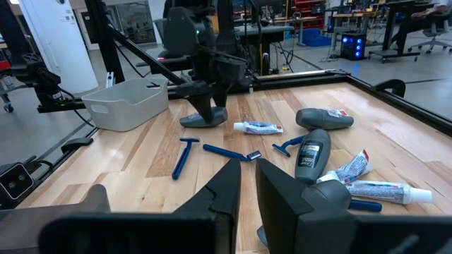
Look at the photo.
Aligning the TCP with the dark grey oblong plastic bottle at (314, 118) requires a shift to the right.
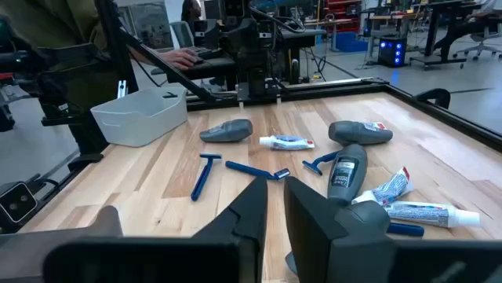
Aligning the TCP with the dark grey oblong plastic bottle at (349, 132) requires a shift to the right.
